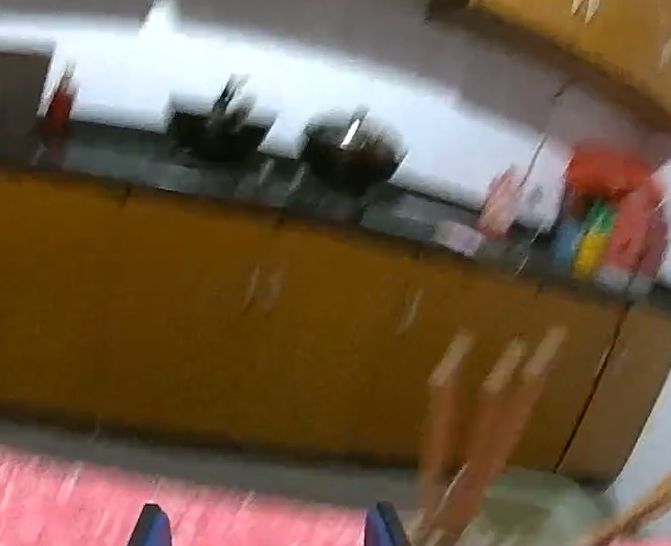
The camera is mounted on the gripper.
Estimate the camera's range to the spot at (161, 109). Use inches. 68.5
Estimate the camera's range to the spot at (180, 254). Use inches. 52.3
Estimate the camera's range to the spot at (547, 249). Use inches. 78.7
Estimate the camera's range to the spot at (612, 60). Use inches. 65.5
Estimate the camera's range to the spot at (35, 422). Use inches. 54.1
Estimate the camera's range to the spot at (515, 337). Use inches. 63.4
